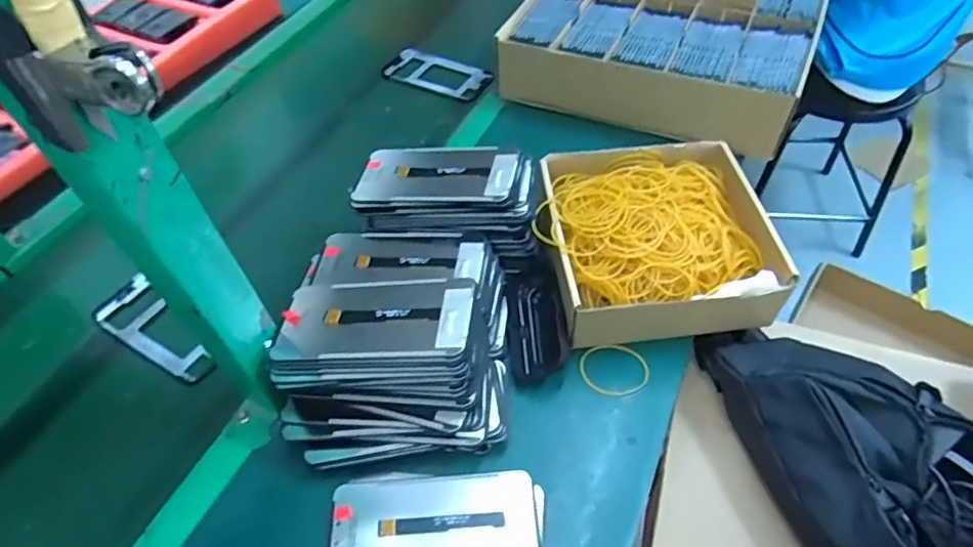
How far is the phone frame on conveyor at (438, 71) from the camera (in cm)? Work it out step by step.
Opposite edges: (391, 61), (484, 89)
Real size ≈ 14.2 cm
Size in pixels = √((484 − 391)² + (89 − 61)²) = 97 px
Focal length ≈ 580 px
Depth = focal length × real size ÷ size in pixels = 580 × 14.2 ÷ 97 = 84.9 cm
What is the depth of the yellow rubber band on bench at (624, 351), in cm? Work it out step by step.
Opposite edges: (578, 370), (650, 370)
Real size ≈ 6.4 cm
Size in pixels = 650 − 578 = 72 px
Depth = focal length × real size ÷ size in pixels = 580 × 6.4 ÷ 72 = 51.6 cm
